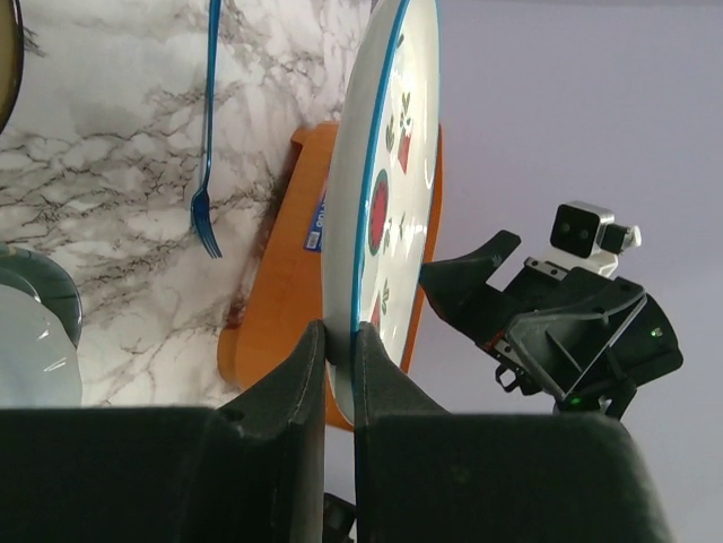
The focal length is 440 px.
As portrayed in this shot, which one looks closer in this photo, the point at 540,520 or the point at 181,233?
the point at 540,520

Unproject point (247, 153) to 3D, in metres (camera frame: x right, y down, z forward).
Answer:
(-0.117, -0.124, 0.443)

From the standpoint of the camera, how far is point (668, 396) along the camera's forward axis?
705mm

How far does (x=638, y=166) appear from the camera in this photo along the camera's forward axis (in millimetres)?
697

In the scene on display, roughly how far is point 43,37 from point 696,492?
0.969m

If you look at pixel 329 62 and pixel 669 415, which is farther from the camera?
pixel 669 415

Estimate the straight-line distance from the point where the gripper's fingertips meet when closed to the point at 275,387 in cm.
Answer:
6.0

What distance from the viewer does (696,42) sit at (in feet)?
2.189

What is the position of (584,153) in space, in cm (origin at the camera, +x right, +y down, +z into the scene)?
(35.8, -20.1, 71.5)

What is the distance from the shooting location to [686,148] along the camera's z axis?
679 millimetres

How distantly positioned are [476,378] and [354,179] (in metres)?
0.712

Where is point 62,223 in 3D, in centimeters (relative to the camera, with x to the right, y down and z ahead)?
(-17.8, -3.2, 25.9)

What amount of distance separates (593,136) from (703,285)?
29.0 cm

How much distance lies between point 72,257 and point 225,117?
0.190 metres

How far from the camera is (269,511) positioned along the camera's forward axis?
0.182 ft

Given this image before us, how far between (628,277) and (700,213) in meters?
0.142

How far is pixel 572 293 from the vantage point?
0.342 metres

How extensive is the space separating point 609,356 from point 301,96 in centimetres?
43.8

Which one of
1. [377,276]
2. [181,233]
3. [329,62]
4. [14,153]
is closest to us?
[377,276]

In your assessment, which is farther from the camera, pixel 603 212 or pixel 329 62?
pixel 329 62

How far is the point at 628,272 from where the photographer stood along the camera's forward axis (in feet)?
2.326

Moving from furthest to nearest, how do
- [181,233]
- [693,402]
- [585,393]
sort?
[693,402] → [585,393] → [181,233]

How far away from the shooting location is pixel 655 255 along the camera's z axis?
69.8 cm

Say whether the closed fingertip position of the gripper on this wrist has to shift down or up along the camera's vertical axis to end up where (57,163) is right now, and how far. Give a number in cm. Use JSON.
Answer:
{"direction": "up", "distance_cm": 8.3}

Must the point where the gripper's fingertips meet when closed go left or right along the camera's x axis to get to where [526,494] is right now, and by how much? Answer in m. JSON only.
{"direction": "right", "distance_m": 0.018}

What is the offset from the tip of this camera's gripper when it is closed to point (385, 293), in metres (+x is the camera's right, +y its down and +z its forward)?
(0.017, -0.011, 0.066)

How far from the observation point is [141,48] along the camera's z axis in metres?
0.291
